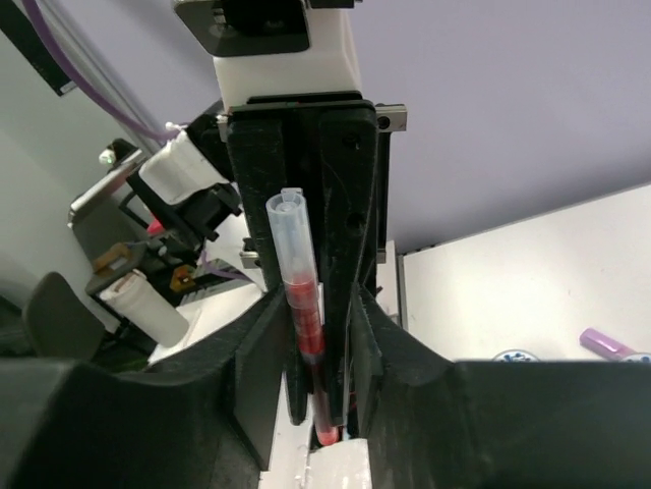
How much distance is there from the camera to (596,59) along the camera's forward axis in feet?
1.898

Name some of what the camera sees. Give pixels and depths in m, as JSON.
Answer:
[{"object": "lilac marker", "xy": [610, 343], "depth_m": 0.486}]

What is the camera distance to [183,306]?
3.349 ft

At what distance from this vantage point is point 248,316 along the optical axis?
0.355ft

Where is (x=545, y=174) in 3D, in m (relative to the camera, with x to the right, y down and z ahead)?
(0.375, -0.119, 0.704)

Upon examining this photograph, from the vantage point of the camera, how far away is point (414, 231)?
0.808 metres

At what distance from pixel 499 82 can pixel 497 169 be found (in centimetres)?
15.6

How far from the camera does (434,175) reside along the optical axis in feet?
2.376

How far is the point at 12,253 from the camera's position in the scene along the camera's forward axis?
217.0 centimetres

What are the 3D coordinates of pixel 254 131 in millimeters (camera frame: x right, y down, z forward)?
(-30, -41, 150)

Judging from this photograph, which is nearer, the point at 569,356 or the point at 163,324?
the point at 569,356

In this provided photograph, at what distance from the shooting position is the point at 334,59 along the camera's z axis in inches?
6.11

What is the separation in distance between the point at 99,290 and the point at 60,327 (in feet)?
2.137

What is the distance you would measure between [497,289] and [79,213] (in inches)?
33.27

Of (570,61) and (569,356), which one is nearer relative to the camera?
(569,356)

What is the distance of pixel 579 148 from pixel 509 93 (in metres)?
0.166

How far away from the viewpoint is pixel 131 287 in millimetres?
827

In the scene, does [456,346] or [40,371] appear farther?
[456,346]
